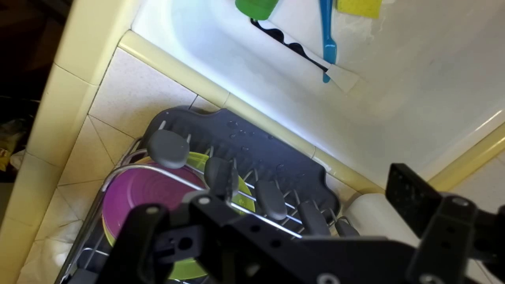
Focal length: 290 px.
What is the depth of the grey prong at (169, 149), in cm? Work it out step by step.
Actual size ~ 3.8 cm
Edges: (148, 142), (187, 156)
Size in the image = sqrt((187 - 148)**2 + (156 - 142)**2) = 41 px
Depth = focal length * actual size / size in the image = 290 * 3.8 / 41 = 26.9 cm
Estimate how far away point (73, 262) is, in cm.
40.2
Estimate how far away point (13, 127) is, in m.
1.106
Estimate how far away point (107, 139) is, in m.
0.409
